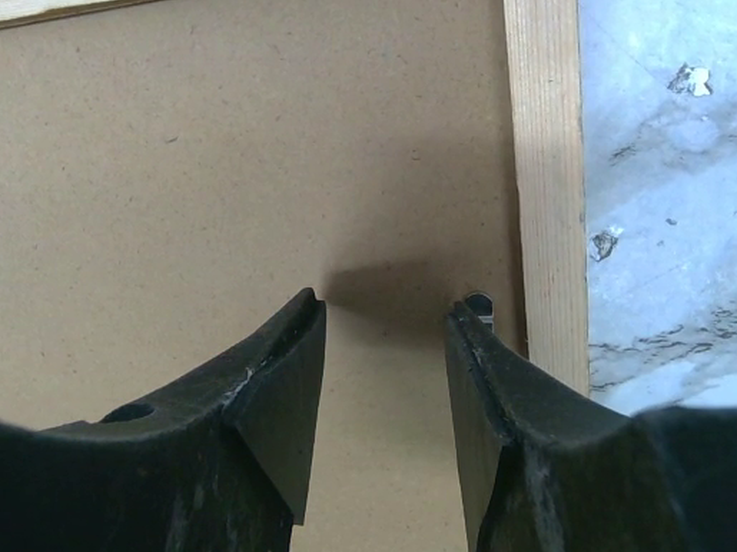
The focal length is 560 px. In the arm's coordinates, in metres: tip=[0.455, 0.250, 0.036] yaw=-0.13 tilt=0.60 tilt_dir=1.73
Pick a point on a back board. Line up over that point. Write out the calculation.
Back board: at (201, 152)
Going straight down, the gripper lands at: (389, 303)
Gap right in the image ≈ -0.050 m
Gap up in the image ≈ 0.042 m
Image right, in the arm's axes = (cos(yaw), sin(yaw)) = (cos(-0.13), sin(-0.13)) = (0.992, -0.130)
Image up, in the arm's axes = (-sin(yaw), cos(yaw)) = (0.130, 0.992)
Move = gap right × image right + gap up × image up = -0.050 × (0.992, -0.130) + 0.042 × (0.130, 0.992) = (-0.044, 0.048) m
Target = tip + move = (0.455, 0.250) + (-0.044, 0.048) = (0.411, 0.298) m
Length of the move = √((-0.044)² + 0.048²) = 0.065 m
Lined up already (within 0.02 m)? 0.065 ≥ 0.02, so no
